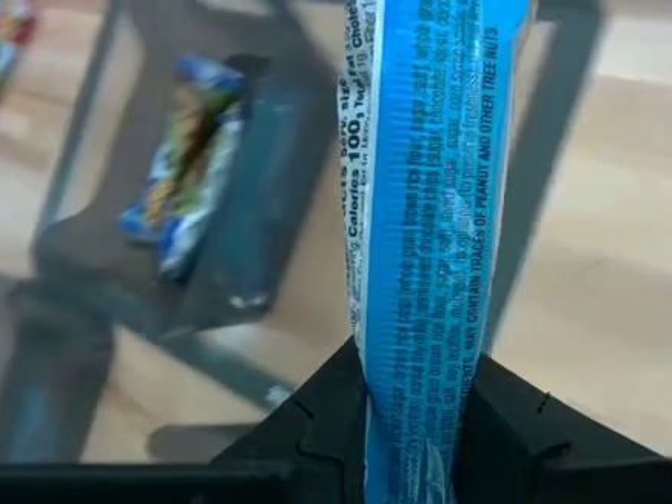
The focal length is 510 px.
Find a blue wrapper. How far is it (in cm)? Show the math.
Pixel: (424, 87)
Edges: (347, 266), (489, 282)
Span in pixels = √((489 − 347)² + (282 − 266)²) = 143 px
True span ≈ 2.2 cm
Distance from the camera = focal length × true span / span in pixels = 510 × 2.2 / 143 = 7.8 cm
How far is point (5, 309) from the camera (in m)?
0.46
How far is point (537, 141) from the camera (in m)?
0.27
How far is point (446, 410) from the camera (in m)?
0.08
